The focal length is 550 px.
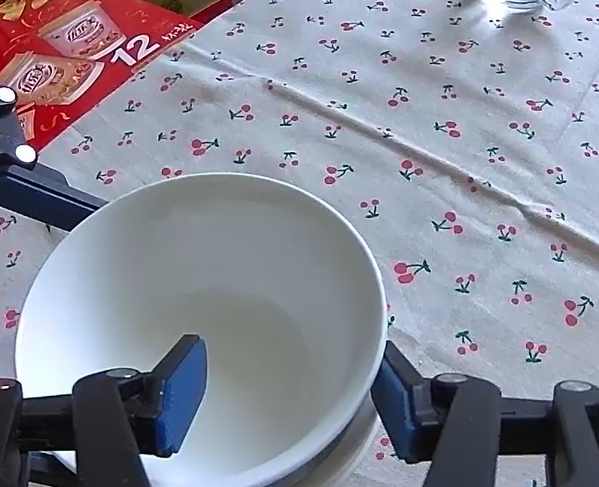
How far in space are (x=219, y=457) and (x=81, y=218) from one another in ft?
0.285

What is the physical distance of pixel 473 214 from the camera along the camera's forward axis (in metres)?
0.291

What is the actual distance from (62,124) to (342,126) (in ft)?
0.763

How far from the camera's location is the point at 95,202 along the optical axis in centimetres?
17.4

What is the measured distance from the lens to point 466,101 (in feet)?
1.125

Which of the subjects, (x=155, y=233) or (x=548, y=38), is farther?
(x=548, y=38)

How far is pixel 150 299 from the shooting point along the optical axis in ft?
0.576

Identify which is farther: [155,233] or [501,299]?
[501,299]

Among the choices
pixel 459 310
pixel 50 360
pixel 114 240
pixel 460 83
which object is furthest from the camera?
pixel 460 83

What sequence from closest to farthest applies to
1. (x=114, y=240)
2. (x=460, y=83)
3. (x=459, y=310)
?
(x=114, y=240) → (x=459, y=310) → (x=460, y=83)

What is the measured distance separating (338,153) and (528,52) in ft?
0.560

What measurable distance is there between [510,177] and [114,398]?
0.270 metres

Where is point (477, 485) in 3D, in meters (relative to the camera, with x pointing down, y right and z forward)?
(0.031, 0.023, 0.065)

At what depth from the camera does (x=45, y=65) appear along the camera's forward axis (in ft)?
1.579

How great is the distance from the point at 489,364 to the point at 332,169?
0.143 metres

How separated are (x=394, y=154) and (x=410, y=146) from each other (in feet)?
0.035

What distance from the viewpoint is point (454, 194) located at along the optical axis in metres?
0.299

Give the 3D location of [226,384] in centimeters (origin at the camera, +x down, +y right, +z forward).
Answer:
(4.4, -2.3, 17.2)

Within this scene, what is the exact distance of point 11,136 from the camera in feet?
0.585

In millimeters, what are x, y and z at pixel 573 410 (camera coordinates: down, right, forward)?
(29, 46, 84)

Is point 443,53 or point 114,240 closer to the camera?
point 114,240

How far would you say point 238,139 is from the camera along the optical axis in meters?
0.345

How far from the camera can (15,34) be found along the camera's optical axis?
529 millimetres
